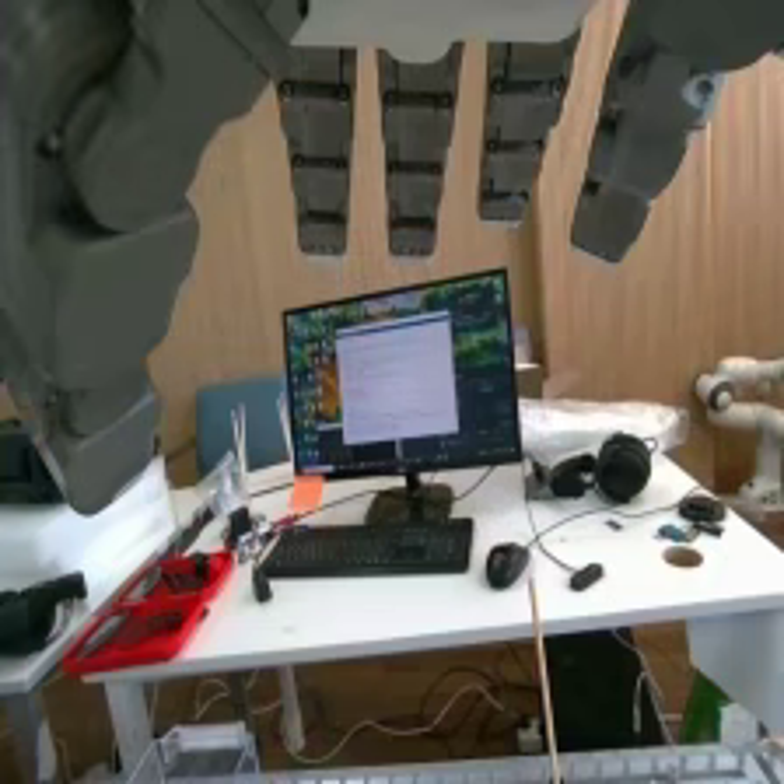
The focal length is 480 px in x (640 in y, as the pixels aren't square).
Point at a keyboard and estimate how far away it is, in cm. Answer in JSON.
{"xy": [397, 547], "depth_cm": 97.8}
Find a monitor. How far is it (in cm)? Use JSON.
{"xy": [411, 383], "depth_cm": 111.3}
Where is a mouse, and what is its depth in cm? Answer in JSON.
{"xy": [505, 568], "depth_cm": 83.2}
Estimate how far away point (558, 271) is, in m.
2.50
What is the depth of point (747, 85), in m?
2.40
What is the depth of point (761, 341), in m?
2.53
